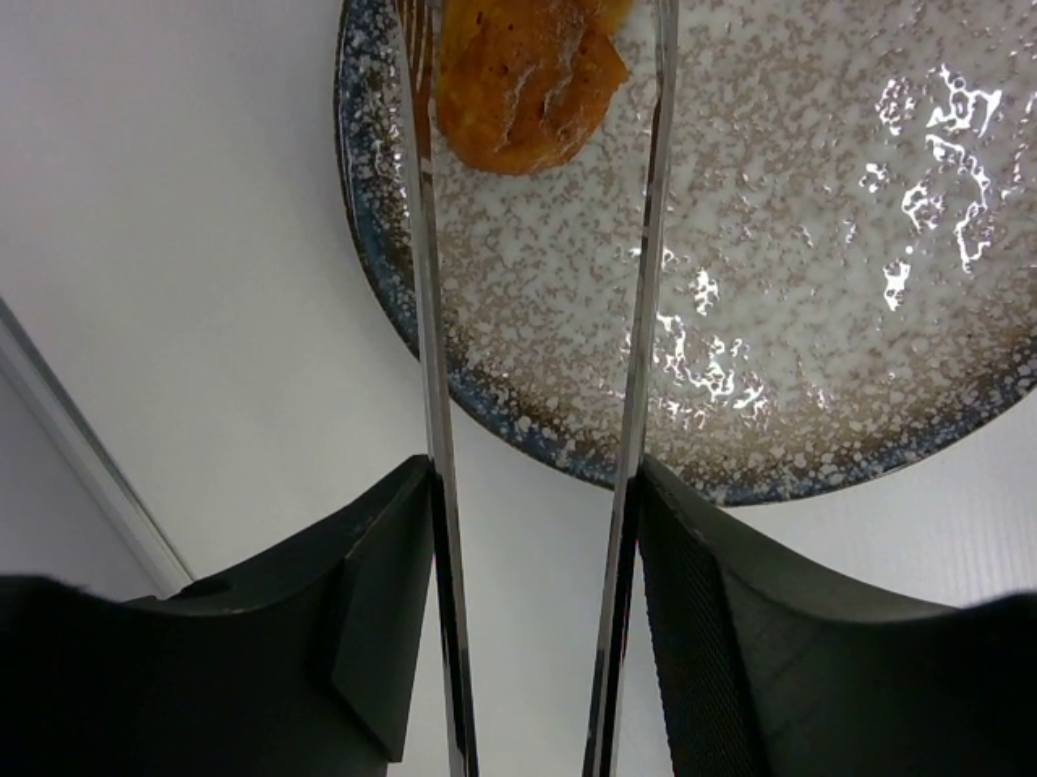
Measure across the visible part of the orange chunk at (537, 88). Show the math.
Real size ≈ 6.2 cm
Opposite edges: (435, 88), (618, 88)
Size in pixels = 618 - 435 = 183 px
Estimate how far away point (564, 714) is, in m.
0.33
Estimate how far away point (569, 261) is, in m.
0.24
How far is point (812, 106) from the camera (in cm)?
21.6
